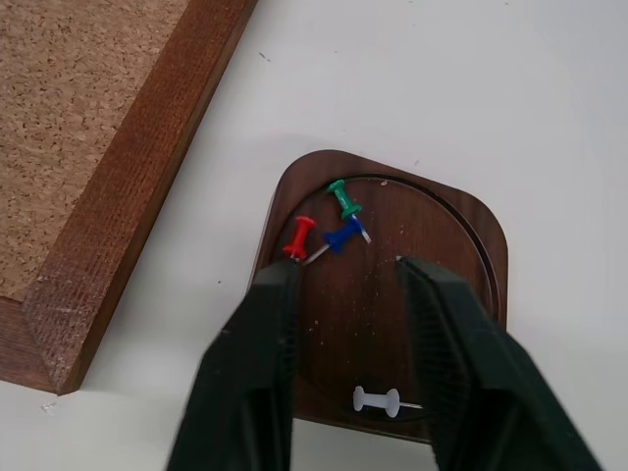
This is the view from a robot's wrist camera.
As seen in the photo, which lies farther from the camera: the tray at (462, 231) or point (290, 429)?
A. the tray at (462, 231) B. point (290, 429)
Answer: A. the tray at (462, 231)
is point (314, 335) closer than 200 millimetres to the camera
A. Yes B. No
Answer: A. Yes
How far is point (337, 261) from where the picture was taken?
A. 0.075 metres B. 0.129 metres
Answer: B. 0.129 metres
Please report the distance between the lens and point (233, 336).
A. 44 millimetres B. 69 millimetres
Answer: B. 69 millimetres
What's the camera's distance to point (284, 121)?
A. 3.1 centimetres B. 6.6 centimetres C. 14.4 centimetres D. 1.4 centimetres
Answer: C. 14.4 centimetres
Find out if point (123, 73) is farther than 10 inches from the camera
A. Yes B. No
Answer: B. No
